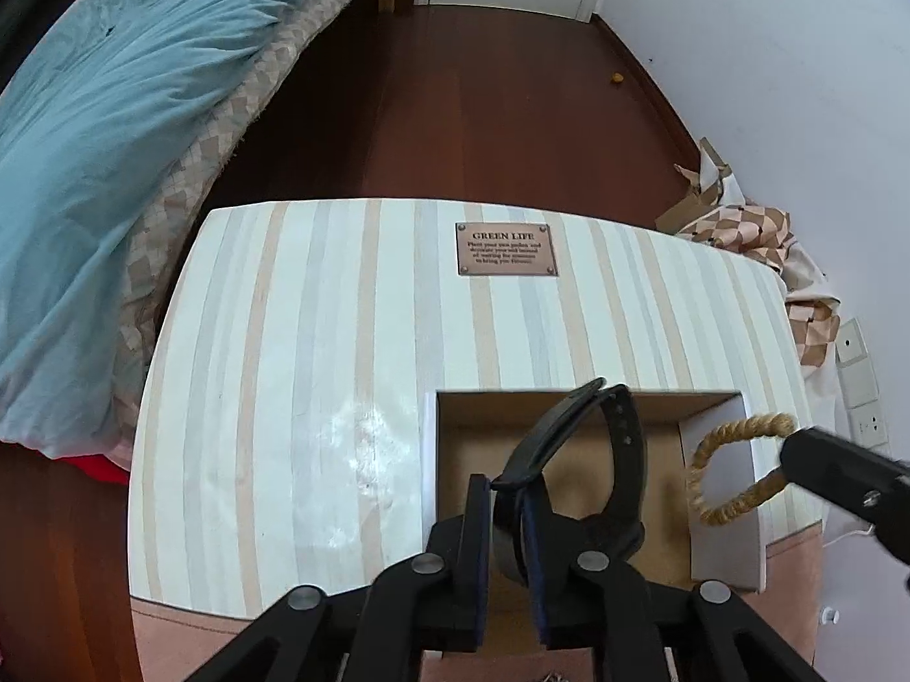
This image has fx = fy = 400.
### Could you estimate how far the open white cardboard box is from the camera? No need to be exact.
The range from the camera to the open white cardboard box is 17 centimeters.

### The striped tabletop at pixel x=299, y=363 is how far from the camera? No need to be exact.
Along the camera's viewing axis, the striped tabletop is 24 centimeters out.

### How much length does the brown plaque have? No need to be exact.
At full length, the brown plaque measures close to 7 centimeters.

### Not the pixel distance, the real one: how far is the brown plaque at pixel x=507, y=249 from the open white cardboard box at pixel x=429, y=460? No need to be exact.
The brown plaque and the open white cardboard box sit about 18 centimeters from each other.

